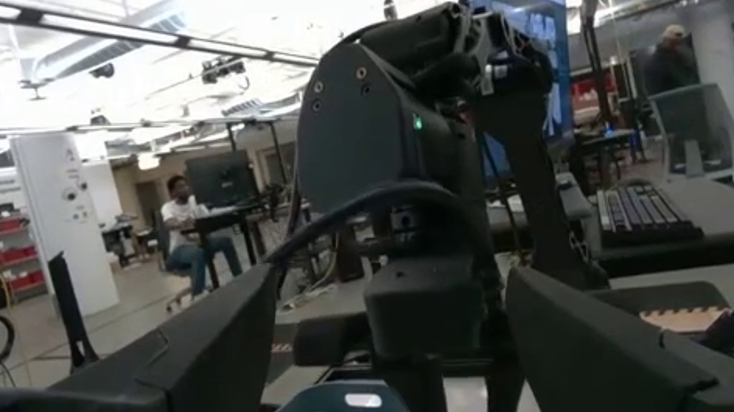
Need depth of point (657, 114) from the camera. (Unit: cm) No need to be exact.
337 cm
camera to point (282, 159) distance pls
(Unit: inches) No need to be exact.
212 in
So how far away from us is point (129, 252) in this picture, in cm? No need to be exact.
545 cm
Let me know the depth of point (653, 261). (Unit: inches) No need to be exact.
35 in
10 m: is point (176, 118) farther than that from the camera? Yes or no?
no
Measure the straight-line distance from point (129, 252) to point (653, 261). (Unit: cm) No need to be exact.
554 cm
